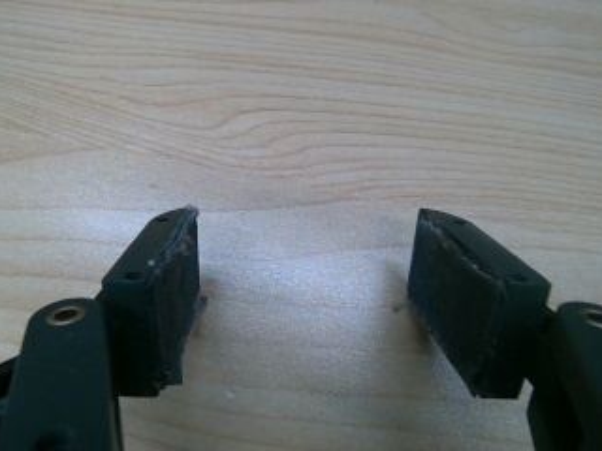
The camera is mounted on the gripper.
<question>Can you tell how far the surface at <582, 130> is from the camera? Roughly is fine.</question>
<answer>Around 143 millimeters</answer>
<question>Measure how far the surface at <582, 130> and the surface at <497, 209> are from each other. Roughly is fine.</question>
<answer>Around 48 millimeters</answer>
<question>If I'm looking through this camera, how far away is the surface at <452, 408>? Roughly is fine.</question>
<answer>Around 96 millimeters</answer>
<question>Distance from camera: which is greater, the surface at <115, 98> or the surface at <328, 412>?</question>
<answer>The surface at <115, 98></answer>
